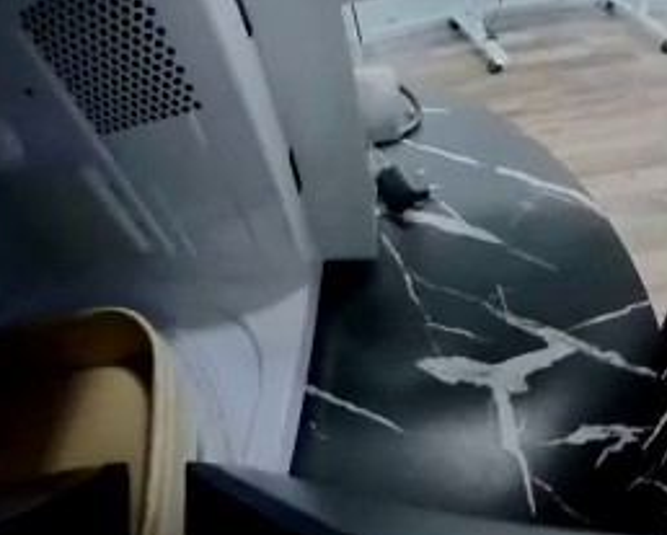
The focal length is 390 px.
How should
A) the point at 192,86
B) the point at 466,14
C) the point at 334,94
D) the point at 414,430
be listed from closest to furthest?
the point at 192,86, the point at 334,94, the point at 414,430, the point at 466,14

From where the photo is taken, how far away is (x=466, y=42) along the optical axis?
1.636 m

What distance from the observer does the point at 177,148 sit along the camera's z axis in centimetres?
13.9

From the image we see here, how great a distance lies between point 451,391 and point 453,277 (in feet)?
0.228

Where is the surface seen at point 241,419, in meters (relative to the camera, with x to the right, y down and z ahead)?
(-0.037, 0.067, 0.161)

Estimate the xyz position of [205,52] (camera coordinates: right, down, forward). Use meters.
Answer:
(-0.036, -0.070, 0.113)

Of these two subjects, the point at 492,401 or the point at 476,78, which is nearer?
the point at 492,401

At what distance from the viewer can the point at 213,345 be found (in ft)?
0.592

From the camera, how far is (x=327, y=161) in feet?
0.612

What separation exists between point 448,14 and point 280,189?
199.6cm

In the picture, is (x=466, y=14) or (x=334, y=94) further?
(x=466, y=14)

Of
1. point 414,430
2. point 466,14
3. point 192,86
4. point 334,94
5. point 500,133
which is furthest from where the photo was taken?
point 466,14

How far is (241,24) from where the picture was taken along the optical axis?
125 millimetres

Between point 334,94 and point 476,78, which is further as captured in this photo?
point 476,78

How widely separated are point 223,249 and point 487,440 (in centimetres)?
15.6

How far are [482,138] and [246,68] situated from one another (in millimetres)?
244

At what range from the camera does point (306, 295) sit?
0.205 m

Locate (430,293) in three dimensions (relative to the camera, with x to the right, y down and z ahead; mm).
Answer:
(56, 15, 239)

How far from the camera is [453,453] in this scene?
185 millimetres

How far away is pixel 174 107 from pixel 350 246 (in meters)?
0.137

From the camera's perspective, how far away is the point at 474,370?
20.9 cm

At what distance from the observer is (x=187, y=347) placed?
0.178 meters

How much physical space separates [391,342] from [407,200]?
0.330 feet
